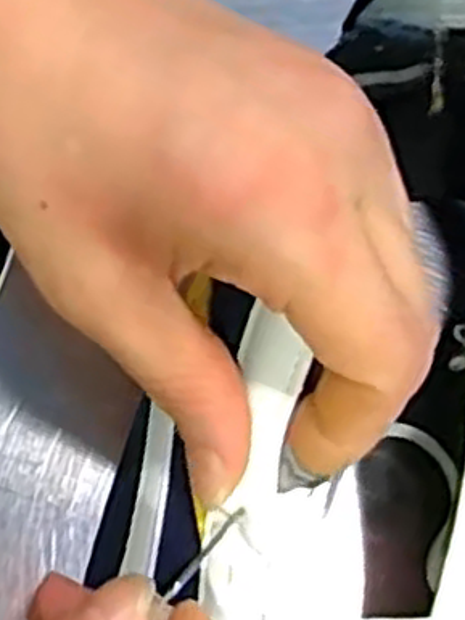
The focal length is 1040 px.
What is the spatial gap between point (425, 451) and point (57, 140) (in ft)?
0.451

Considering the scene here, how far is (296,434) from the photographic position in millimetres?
217

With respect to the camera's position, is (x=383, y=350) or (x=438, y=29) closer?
(x=383, y=350)

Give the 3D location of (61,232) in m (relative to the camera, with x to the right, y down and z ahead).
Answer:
(-0.033, -0.015, 0.199)

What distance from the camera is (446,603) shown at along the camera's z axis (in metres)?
0.230

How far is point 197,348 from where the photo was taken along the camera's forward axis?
8.41 inches

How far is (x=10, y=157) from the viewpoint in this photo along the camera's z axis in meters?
0.197

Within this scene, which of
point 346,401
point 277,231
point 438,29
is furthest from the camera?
point 438,29

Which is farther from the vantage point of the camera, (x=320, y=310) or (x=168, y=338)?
(x=168, y=338)

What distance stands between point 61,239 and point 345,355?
58mm

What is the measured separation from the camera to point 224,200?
0.182 metres

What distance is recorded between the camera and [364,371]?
19.5 centimetres

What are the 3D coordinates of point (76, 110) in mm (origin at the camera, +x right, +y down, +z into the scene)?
(-29, -37, 193)

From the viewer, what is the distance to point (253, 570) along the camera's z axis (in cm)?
23.0

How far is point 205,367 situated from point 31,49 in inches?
2.80

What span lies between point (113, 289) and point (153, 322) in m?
0.011

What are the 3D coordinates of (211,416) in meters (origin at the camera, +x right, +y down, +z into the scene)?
(-0.004, 0.022, 0.218)

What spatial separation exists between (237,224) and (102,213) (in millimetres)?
28

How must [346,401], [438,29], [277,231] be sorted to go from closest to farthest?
[277,231], [346,401], [438,29]

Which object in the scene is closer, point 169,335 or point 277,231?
point 277,231

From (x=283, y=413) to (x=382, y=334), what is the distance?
4.0 centimetres

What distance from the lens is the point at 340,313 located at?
18.9 centimetres

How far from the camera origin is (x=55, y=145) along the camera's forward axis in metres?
0.194
